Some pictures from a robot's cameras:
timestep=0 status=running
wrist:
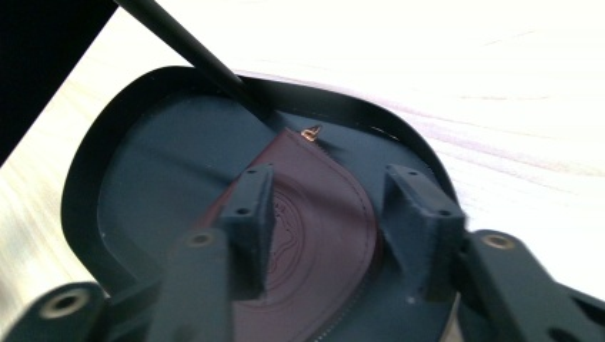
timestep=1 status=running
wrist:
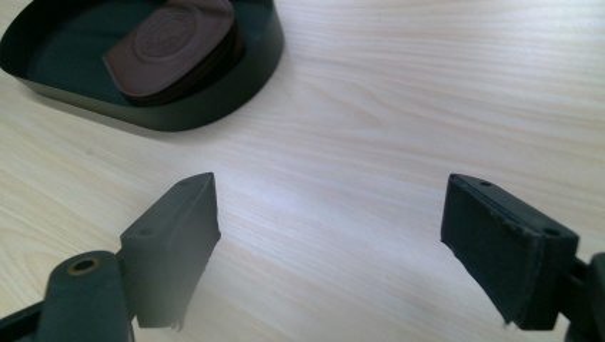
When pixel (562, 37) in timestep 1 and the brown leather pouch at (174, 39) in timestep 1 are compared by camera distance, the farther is the brown leather pouch at (174, 39) in timestep 1.
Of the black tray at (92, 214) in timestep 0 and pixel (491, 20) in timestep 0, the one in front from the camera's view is pixel (491, 20) in timestep 0.
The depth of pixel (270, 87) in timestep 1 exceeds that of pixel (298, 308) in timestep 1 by three inches.
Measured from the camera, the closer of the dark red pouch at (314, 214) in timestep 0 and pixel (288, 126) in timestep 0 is the dark red pouch at (314, 214) in timestep 0.
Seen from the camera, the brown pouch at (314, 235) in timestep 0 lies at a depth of six inches.
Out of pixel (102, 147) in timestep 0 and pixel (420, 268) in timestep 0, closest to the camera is pixel (420, 268) in timestep 0.
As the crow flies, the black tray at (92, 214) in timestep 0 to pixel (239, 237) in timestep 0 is nine inches.
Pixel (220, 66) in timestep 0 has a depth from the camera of seven inches.
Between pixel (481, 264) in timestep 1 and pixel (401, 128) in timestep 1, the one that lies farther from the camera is pixel (401, 128) in timestep 1.
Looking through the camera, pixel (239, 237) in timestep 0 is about three inches away.
